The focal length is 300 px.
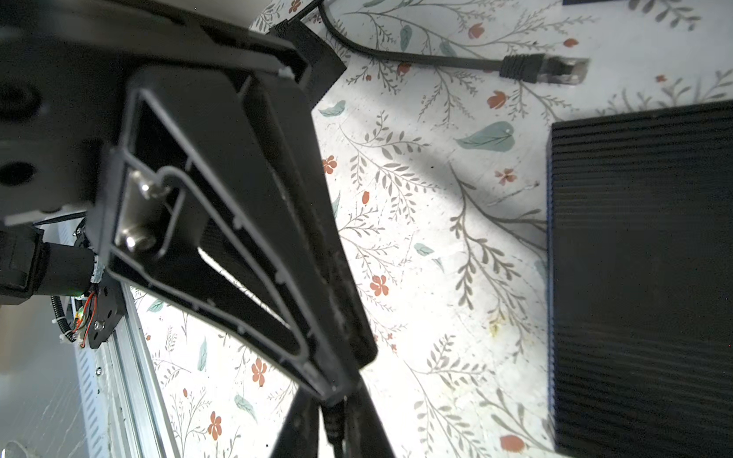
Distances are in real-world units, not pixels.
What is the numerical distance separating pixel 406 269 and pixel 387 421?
0.088 metres

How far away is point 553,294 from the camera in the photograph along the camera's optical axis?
14.5cm

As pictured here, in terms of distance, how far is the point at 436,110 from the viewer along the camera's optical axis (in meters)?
0.218

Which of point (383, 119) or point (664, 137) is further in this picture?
point (383, 119)

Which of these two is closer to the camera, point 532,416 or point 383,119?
point 532,416

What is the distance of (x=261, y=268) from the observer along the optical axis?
67 millimetres

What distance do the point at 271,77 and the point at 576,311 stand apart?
0.494ft

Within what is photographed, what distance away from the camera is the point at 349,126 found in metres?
0.248

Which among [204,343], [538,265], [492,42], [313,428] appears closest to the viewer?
[313,428]

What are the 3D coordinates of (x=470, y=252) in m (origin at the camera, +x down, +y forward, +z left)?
(0.013, 0.189, -0.061)

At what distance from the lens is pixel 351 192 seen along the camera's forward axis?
23.3cm

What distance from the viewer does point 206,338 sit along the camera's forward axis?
0.269 meters

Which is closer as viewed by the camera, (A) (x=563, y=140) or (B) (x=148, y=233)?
(B) (x=148, y=233)

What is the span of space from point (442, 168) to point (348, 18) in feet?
0.580

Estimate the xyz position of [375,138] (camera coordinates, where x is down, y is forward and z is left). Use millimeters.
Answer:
(-67, 234, -5)

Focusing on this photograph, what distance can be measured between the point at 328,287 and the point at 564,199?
130 mm

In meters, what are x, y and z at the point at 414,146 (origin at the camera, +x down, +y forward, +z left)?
(-0.057, 0.219, -0.033)

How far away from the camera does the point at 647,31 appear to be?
0.175 meters

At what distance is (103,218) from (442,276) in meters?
0.171

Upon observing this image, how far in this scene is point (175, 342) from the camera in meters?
0.286

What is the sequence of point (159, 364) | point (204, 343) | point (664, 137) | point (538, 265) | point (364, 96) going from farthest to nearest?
point (159, 364) → point (204, 343) → point (364, 96) → point (538, 265) → point (664, 137)

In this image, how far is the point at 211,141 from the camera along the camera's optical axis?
5.9cm

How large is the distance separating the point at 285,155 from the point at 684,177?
6.37 inches
